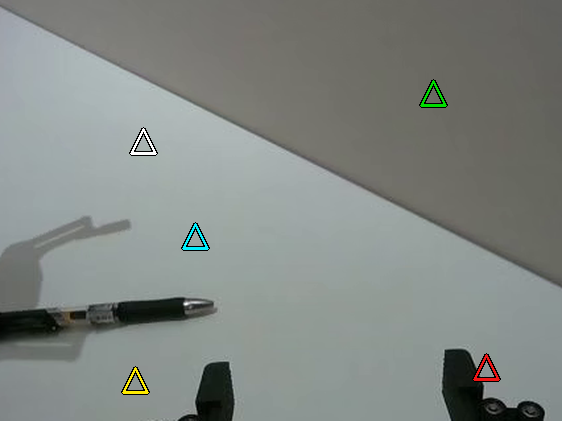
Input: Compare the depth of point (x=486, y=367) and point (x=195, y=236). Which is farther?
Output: point (x=195, y=236)
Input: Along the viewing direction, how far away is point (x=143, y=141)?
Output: 0.46 m
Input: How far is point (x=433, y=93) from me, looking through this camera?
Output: 0.29 m
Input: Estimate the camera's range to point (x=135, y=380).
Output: 0.28 m
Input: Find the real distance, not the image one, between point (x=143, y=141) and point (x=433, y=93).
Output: 0.27 m
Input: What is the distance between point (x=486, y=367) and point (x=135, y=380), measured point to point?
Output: 0.19 m
